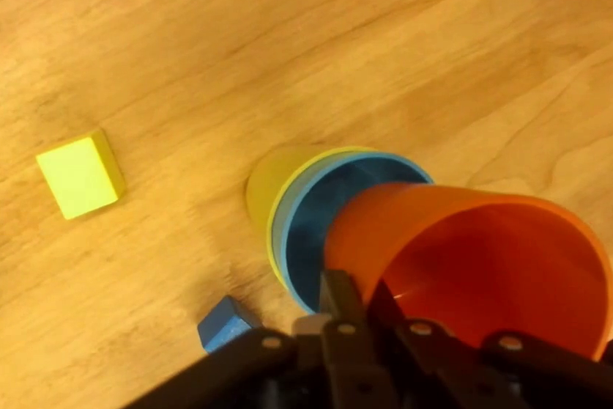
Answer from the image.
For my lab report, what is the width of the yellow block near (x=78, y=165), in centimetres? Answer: 3.4 cm.
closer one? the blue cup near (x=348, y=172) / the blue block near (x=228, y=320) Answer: The blue cup.
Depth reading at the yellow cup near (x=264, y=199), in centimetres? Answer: 25.8 cm.
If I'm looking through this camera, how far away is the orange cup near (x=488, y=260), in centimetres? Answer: 20.4 cm.
